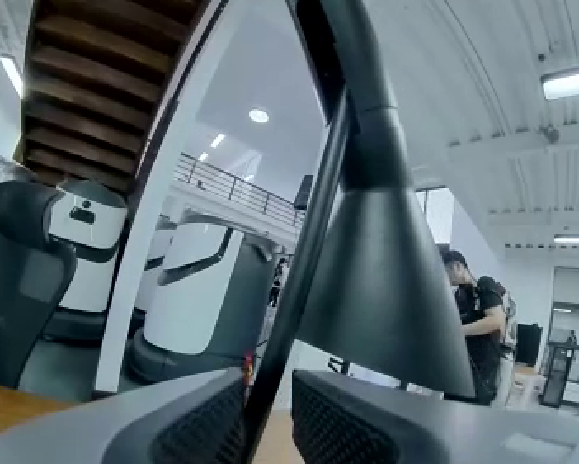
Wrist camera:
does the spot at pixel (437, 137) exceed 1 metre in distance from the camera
yep
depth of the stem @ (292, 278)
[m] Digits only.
0.11
